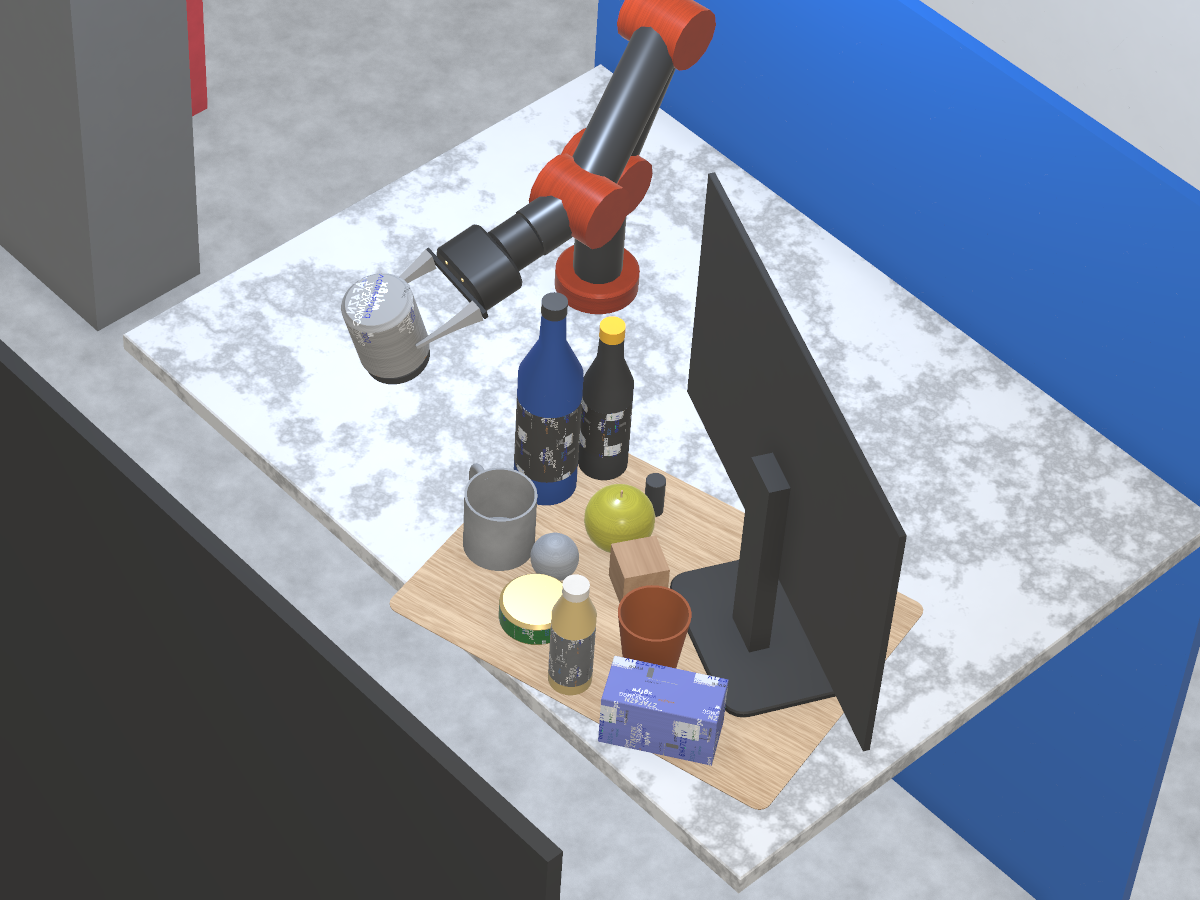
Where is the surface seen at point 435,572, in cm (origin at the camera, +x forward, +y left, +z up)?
(392.2, 19.1, -14.2)

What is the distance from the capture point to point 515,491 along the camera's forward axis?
12.934 feet

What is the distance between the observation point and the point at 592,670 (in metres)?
3.805

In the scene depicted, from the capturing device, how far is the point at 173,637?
3.696 meters

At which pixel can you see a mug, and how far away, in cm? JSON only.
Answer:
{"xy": [499, 518], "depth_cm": 397.9}

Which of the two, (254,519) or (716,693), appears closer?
(716,693)

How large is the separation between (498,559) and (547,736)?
1.040 m

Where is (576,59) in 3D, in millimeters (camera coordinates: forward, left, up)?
(5955, 41, 690)

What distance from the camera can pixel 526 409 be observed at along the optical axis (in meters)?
3.898

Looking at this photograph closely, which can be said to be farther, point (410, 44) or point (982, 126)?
point (410, 44)

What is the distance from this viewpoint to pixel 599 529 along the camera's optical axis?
153.91 inches

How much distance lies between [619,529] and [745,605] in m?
0.183

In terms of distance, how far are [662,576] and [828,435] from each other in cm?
43.5

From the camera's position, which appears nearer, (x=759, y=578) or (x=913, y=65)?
(x=759, y=578)

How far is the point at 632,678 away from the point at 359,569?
4.738ft

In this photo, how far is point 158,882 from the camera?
410.8 cm

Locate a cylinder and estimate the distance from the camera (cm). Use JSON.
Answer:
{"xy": [656, 491], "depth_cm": 396.4}

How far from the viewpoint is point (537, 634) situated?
383.5 cm

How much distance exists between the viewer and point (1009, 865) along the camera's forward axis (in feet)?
15.627
